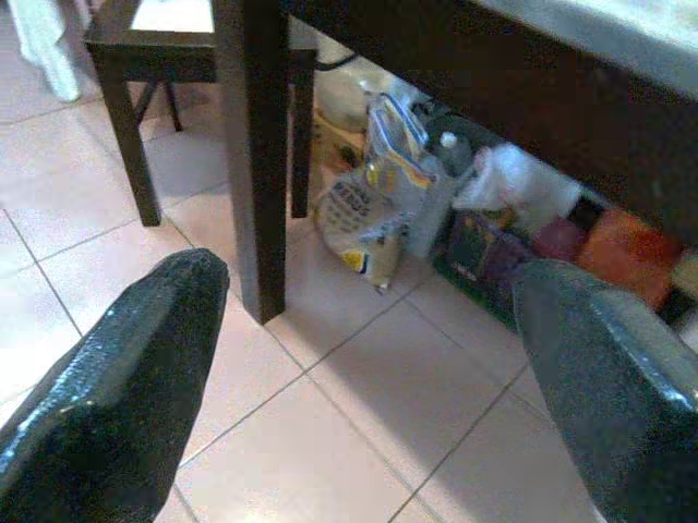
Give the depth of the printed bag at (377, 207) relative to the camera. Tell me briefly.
91.1 centimetres.
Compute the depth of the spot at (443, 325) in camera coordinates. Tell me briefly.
I'd estimate 94.7 centimetres.
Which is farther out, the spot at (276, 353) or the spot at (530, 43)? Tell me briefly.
Farther: the spot at (276, 353)
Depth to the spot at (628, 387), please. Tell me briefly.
It's roughly 6.3 centimetres from the lens.
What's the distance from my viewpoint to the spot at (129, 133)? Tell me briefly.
About 86.0 centimetres from the camera.
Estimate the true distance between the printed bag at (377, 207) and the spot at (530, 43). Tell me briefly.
I get 67.0 centimetres.
